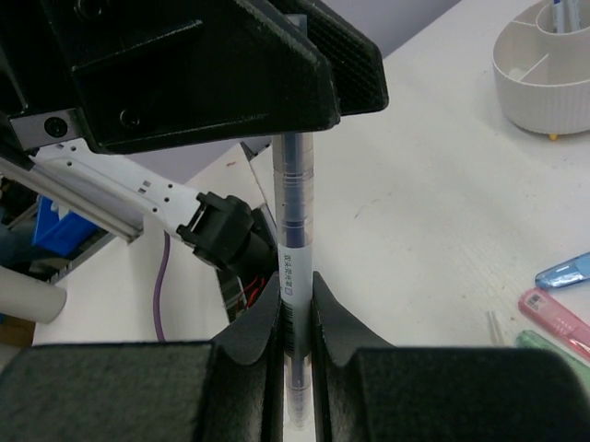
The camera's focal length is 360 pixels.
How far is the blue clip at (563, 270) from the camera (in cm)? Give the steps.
Actual size ~ 2.1 cm
Endpoints: (560, 263), (569, 284)
Size in pixels = sqrt((569 - 560)**2 + (284 - 263)**2) = 23 px
Depth = focal length * actual size / size in pixels = 360 * 2.1 / 23 = 32.9 cm
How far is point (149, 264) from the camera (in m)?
0.696
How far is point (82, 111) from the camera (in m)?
0.106
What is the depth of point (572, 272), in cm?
34.1
